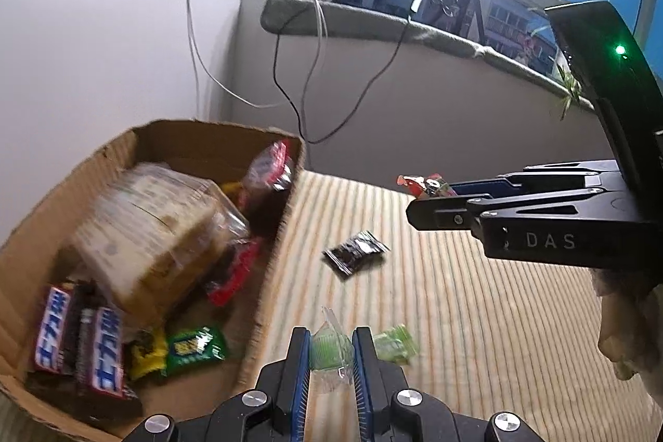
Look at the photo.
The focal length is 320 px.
Quick check: width of the black packet, in centimeters? Just the number. -> 2.8
please estimate depth for the striped cloth
Answer in centimeters. Just the number. -> 22.4
What's the distance from my viewpoint to the black packet, in centimeters? Just the number. -> 24.8
